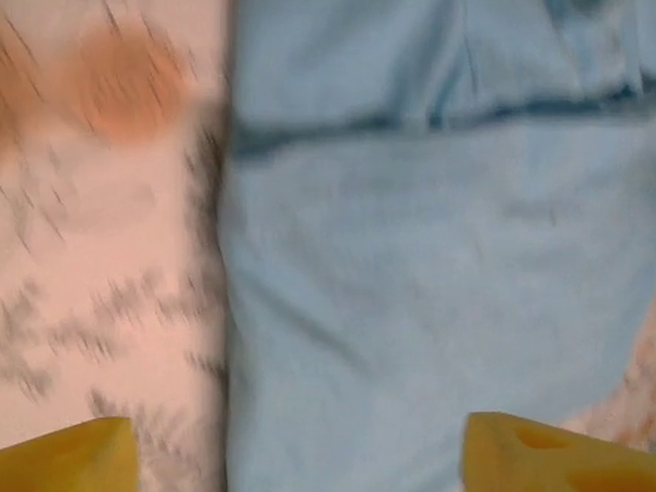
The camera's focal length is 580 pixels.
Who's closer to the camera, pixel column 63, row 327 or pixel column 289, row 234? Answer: Pretty sure it's pixel column 63, row 327.
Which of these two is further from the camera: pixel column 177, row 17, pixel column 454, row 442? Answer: Pixel column 454, row 442 is farther.
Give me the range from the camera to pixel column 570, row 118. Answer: That's 22.4 cm.
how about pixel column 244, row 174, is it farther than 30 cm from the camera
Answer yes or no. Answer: no
